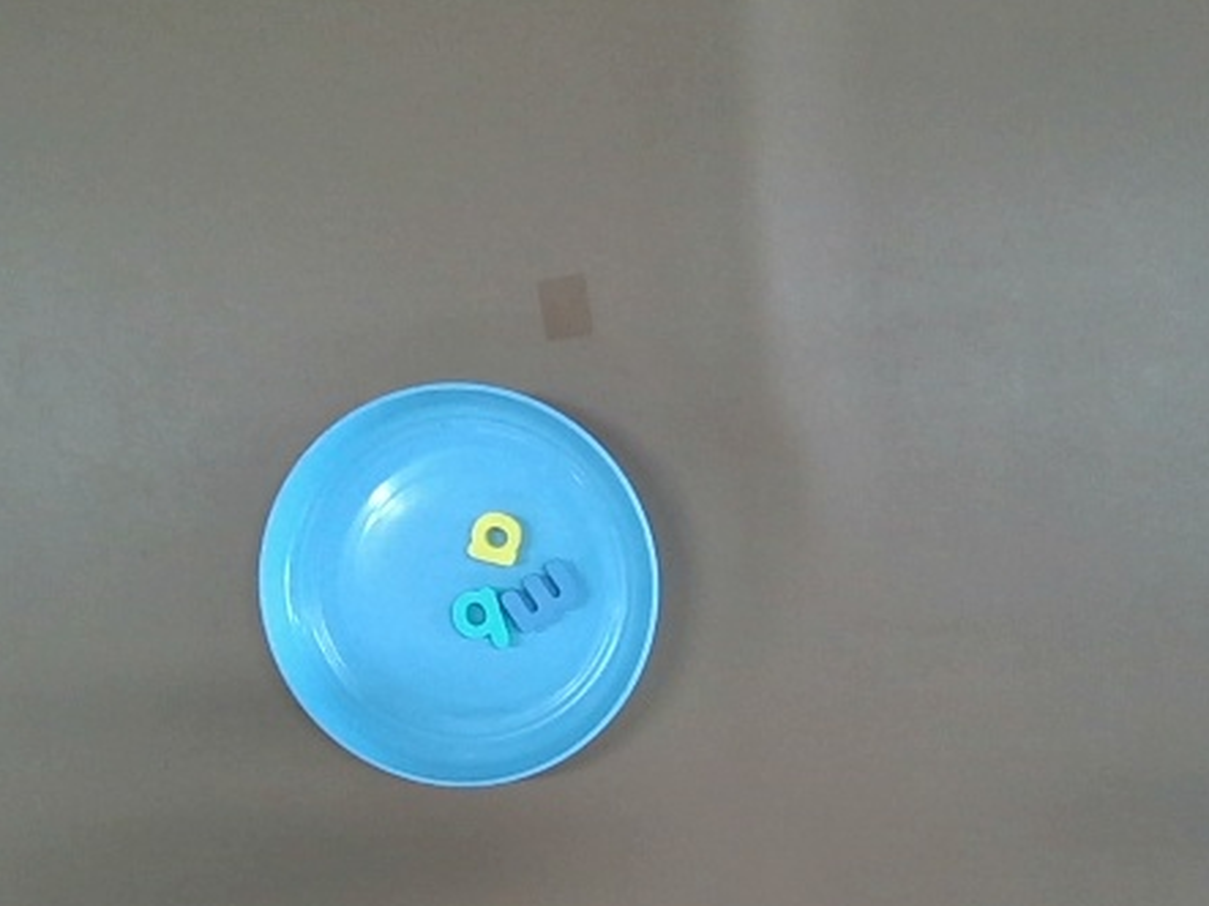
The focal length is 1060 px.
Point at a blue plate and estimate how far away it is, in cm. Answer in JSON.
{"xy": [386, 623], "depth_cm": 54.1}
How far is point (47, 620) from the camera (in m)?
0.56
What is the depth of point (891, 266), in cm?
50.8
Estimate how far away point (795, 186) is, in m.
0.51
